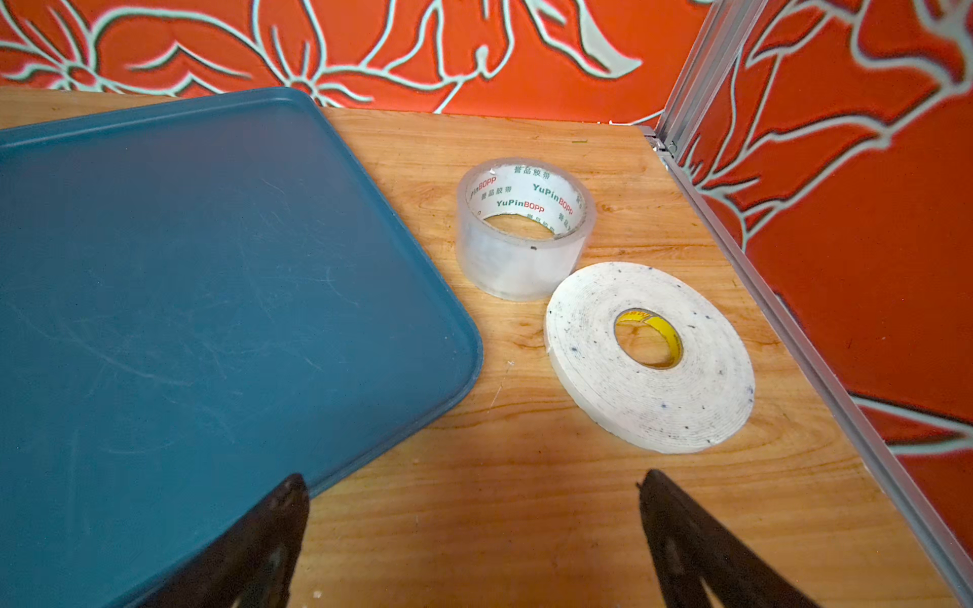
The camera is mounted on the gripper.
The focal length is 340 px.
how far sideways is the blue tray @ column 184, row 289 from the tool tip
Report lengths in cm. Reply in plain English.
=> 18.0 centimetres to the left to line up with the blue tray @ column 184, row 289.
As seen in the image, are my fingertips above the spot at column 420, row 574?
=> Yes.
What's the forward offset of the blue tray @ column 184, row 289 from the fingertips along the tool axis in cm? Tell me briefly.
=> Still 12.4 centimetres.
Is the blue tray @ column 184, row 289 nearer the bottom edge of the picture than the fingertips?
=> No.
